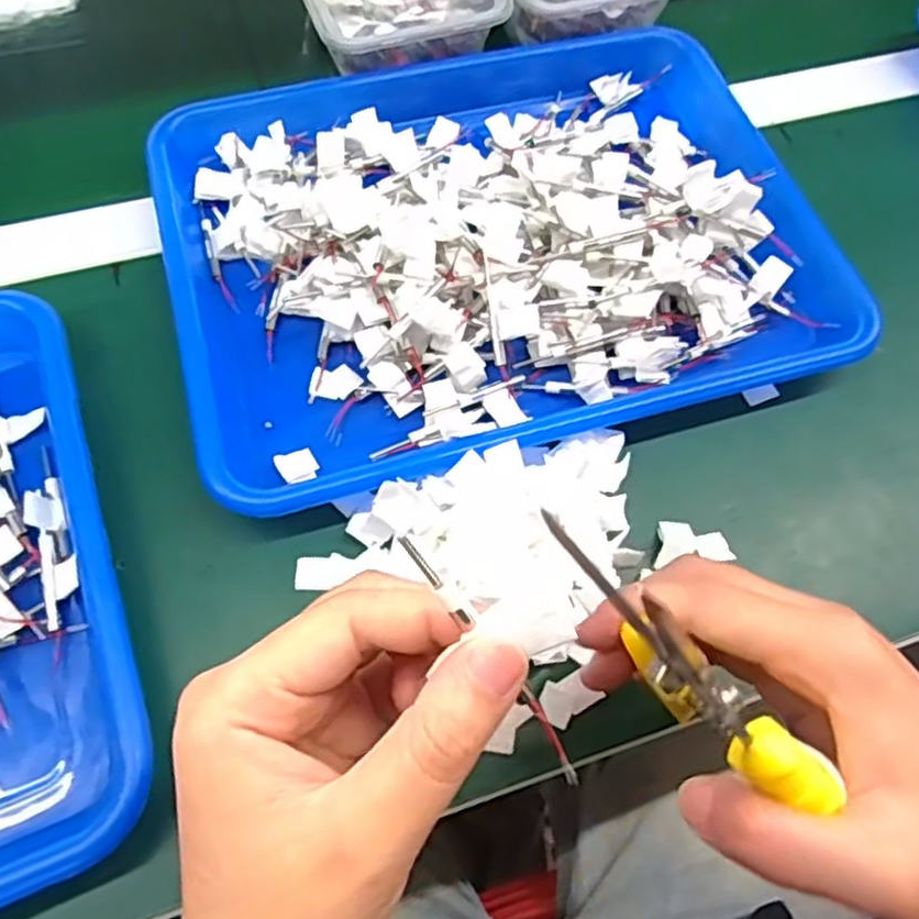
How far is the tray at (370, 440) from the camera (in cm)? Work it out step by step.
Edge pixels: (193, 450), (858, 274)
Real span: about 36.7 cm
Span in pixels = sqrt((858 - 193)^2 + (450 - 274)^2) = 688 px
Focal length: about 750 px
Depth = focal length * real span / span in pixels = 750 * 36.7 / 688 = 40.0 cm
